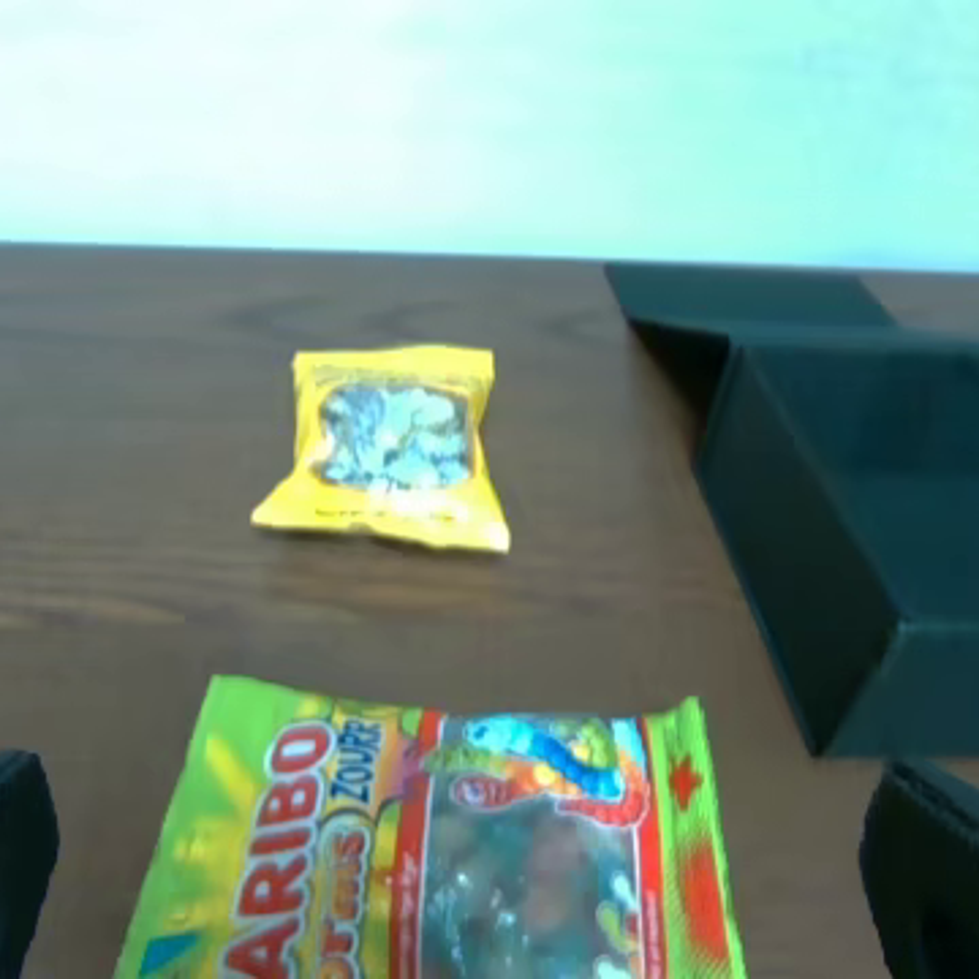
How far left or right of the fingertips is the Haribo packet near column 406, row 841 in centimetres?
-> left: 1.4 cm
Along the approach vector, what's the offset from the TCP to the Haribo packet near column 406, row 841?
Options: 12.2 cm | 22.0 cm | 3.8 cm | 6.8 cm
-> 12.2 cm
